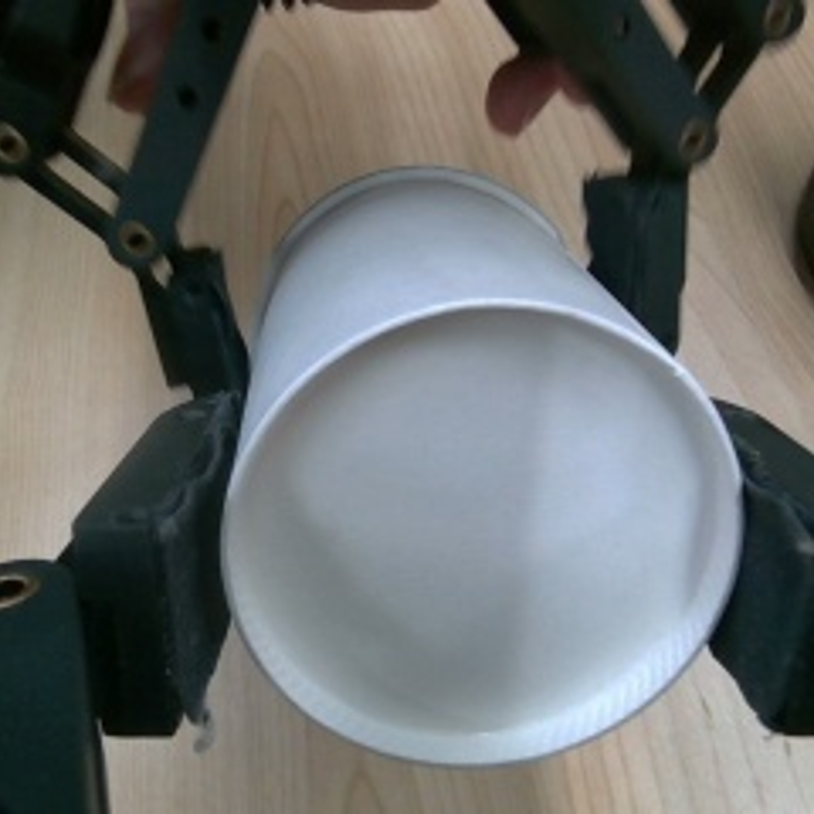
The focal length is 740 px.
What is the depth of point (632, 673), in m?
0.080
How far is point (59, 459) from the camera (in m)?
0.226
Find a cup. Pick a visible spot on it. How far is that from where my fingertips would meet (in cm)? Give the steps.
Where the fingertips would meet: pixel (450, 449), depth ≈ 11.2 cm
Cup: pixel (490, 561), depth ≈ 7.8 cm
Forward = object depth − fingertip depth = 7.8 − 11.2 = -3.4 cm
Right of the fingertips ≈ 0.2 cm
Down from the fingertips ≈ 1.0 cm
Total distance = √(forward² + right² + down²) = √((-3.4)² + 0.2² + 1.0²) = 3.5 cm
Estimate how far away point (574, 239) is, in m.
0.232
